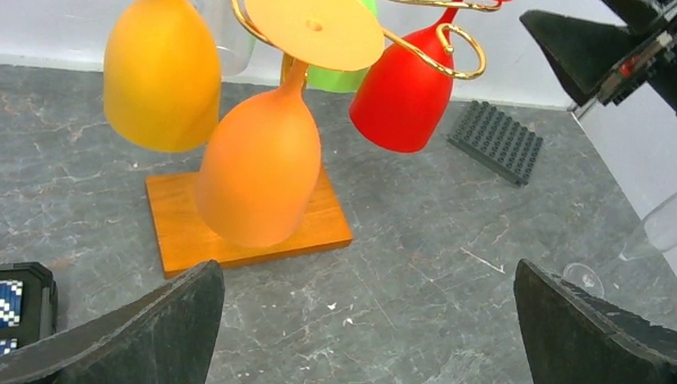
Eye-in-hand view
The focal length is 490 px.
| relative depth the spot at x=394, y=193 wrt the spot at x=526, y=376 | 11.5cm. |
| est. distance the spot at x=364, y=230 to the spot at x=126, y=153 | 29.5cm. |
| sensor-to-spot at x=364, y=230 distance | 62.5cm. |
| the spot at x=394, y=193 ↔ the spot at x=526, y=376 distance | 28.8cm. |
